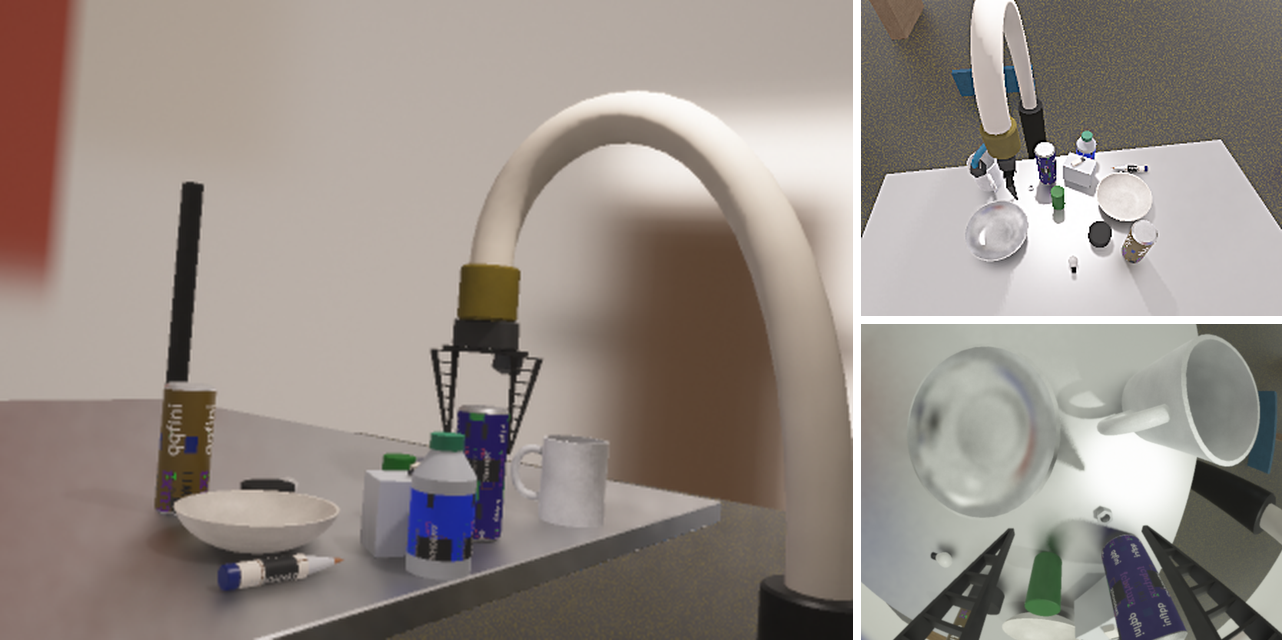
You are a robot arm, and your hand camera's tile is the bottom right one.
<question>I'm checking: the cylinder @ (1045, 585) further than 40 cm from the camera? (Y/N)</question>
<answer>N.</answer>
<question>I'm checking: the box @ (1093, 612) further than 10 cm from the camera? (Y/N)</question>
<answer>Y.</answer>
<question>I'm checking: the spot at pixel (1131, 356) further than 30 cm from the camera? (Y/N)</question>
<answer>N.</answer>
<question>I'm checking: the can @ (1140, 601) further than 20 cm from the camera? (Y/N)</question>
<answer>N.</answer>
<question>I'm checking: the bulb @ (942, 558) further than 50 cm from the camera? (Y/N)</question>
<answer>N.</answer>
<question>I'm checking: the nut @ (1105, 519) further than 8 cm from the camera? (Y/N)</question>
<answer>Y.</answer>
